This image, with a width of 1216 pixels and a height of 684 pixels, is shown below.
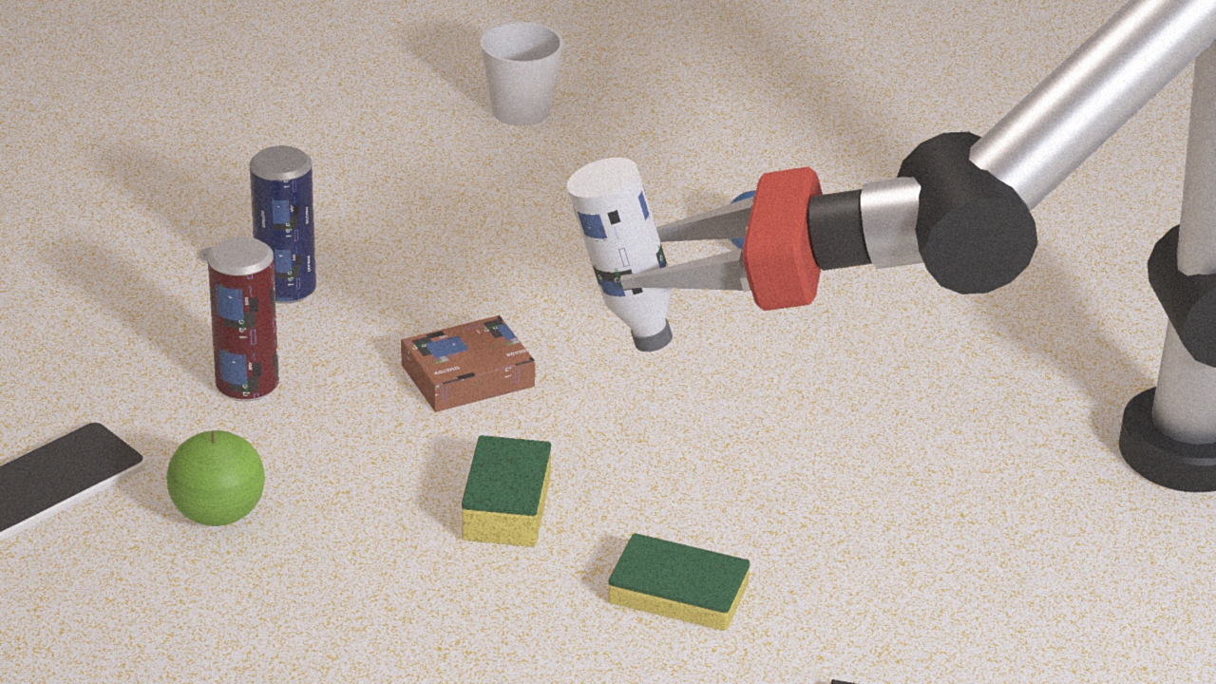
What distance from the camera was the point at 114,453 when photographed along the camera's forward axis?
89.69 inches

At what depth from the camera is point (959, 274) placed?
80.25 inches

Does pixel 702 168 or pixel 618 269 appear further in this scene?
pixel 702 168

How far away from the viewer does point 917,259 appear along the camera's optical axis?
6.769ft

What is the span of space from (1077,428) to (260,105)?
878mm

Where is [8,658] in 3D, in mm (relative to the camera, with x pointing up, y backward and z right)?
(-233, -2087, -442)

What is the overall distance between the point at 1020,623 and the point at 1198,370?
263 millimetres

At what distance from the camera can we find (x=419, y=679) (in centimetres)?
208.2

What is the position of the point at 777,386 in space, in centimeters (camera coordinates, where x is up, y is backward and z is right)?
(-3.7, -239.4, 14.3)

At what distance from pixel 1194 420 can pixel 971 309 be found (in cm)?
28.4

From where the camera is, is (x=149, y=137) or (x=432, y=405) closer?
(x=432, y=405)

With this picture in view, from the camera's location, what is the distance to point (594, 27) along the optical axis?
289.2 cm

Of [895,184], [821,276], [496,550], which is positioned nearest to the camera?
[895,184]

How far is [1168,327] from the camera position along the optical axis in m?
2.259

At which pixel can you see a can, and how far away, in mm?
(243, 318), 2301 mm

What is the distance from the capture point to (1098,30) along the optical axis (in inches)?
80.87

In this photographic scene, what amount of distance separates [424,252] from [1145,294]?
0.645 m

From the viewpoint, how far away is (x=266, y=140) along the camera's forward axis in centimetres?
269.4

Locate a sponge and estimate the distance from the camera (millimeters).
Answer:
(678, 581), 2144 millimeters
